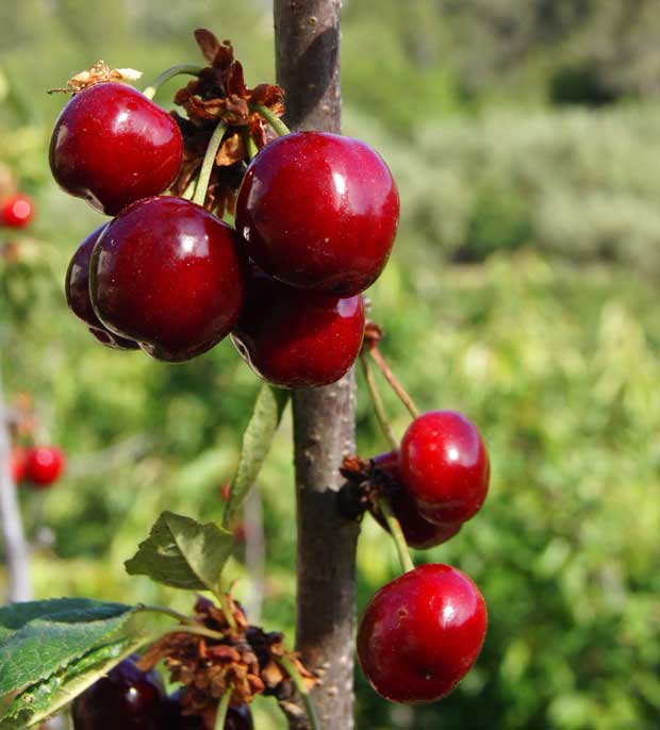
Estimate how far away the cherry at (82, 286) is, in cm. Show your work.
Edge pixels: (100, 226), (133, 350)
Physical size ≈ 2.2 cm
Size in pixels = √((133 − 100)² + (350 − 226)²) = 128 px
Focal length ≈ 1750 px
Distance from the camera = focal length × physical size / size in pixels = 1750 × 2.2 / 128 = 30.1 cm
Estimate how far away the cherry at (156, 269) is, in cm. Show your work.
Edge pixels: (163, 195), (163, 361)
Physical size ≈ 2.6 cm
Size in pixels = 361 − 195 = 166 px
Distance from the camera = focal length × physical size / size in pixels = 1750 × 2.6 / 166 = 27.4 cm
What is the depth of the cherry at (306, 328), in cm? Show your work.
Edge pixels: (238, 320), (359, 351)
Physical size ≈ 2.0 cm
Size in pixels = √((359 − 238)² + (351 − 320)²) = 125 px
Distance from the camera = focal length × physical size / size in pixels = 1750 × 2.0 / 125 = 28.0 cm
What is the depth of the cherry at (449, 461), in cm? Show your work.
Edge pixels: (444, 409), (444, 525)
Physical size ≈ 2.2 cm
Size in pixels = 525 − 409 = 116 px
Distance from the camera = focal length × physical size / size in pixels = 1750 × 2.2 / 116 = 33.2 cm
